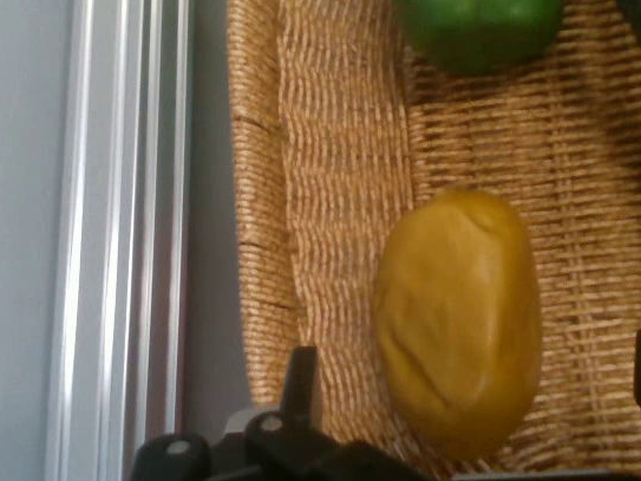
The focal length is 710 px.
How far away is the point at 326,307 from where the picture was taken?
0.27m

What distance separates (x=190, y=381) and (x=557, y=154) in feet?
1.04

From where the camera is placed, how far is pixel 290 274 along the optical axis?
26.4cm

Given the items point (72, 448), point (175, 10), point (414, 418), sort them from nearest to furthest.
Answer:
point (414, 418)
point (72, 448)
point (175, 10)

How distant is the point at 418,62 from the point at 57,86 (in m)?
0.30

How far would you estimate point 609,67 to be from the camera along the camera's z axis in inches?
10.56

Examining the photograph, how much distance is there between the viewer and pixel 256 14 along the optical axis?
0.27 meters

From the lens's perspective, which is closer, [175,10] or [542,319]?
[542,319]

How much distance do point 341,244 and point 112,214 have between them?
0.24 metres

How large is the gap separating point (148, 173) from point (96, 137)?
0.137ft

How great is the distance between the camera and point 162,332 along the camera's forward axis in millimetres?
479

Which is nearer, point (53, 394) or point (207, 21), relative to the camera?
point (53, 394)

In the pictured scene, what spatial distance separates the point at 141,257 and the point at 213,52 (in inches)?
6.70

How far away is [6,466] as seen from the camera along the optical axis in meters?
0.44

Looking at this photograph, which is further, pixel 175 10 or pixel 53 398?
pixel 175 10

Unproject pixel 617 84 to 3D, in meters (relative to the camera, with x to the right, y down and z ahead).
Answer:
(0.111, -0.058, 0.266)

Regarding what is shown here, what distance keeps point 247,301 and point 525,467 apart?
0.387 ft

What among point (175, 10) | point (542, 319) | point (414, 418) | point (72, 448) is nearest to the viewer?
point (414, 418)

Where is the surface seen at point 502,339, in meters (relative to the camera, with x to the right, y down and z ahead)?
(0.057, 0.031, 0.222)

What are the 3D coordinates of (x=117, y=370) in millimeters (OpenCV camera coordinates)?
(-127, 81, 454)

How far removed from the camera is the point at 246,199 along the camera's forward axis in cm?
25.4

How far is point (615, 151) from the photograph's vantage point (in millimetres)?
262

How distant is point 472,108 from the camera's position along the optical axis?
290mm
